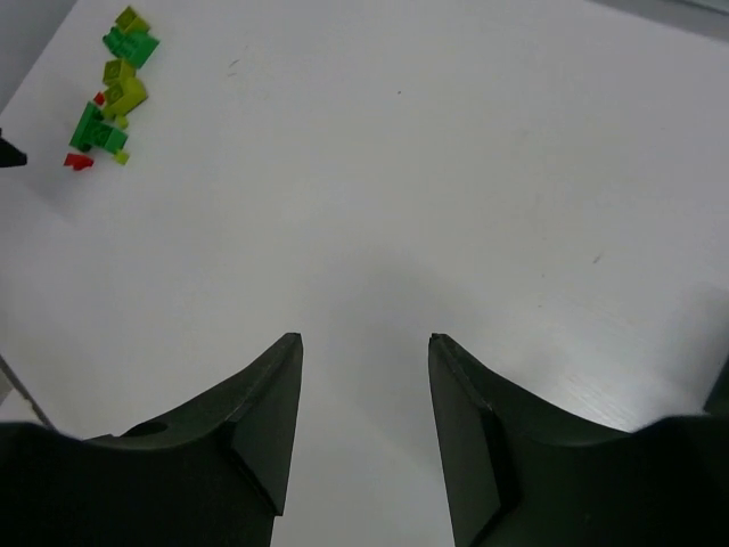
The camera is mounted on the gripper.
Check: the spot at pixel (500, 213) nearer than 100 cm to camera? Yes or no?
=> Yes.
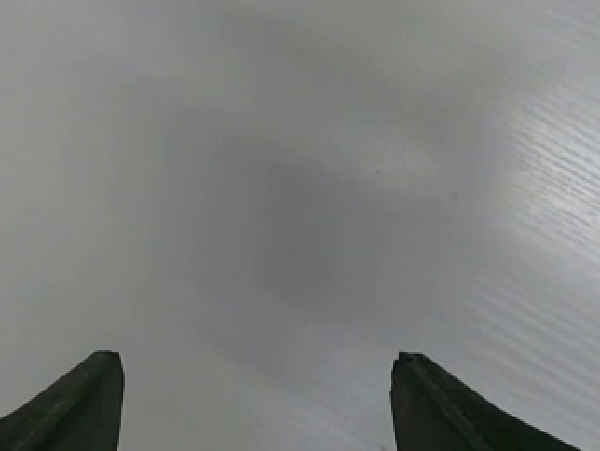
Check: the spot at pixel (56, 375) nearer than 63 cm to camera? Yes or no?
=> Yes.
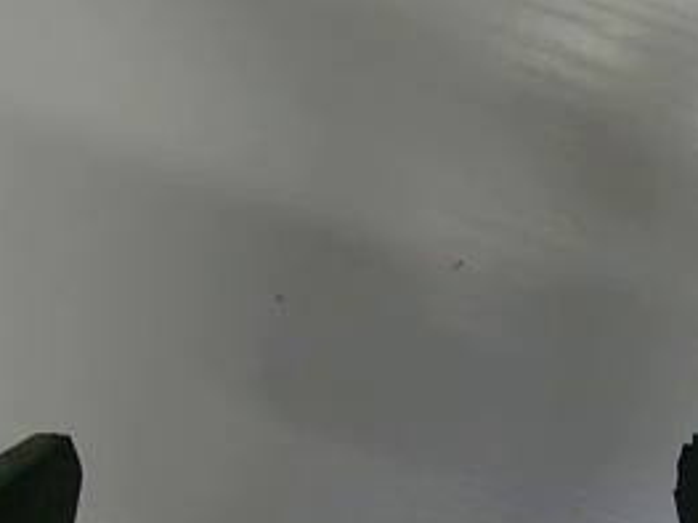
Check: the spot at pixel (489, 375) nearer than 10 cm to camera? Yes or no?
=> No.
